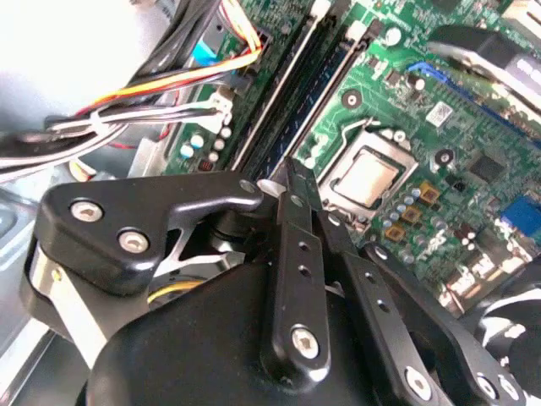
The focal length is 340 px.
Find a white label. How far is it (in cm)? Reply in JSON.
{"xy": [440, 113], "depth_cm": 20.2}
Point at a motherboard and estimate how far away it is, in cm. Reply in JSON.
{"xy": [390, 95], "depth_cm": 19.6}
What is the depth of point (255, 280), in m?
0.084
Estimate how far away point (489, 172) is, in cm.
22.0
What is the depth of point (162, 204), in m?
0.089
